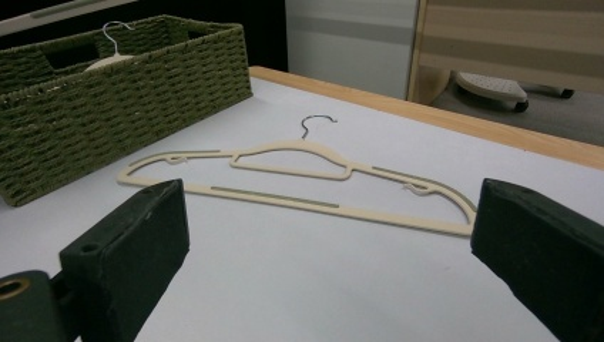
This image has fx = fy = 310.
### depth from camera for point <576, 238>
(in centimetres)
approx. 6.3 centimetres

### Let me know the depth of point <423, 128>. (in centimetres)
approx. 43.0 centimetres

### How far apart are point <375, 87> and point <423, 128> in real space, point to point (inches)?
approx. 49.7 inches

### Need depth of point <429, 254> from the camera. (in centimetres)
approx. 26.6 centimetres

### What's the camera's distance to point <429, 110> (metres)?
approx. 0.516 metres

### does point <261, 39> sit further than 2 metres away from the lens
no

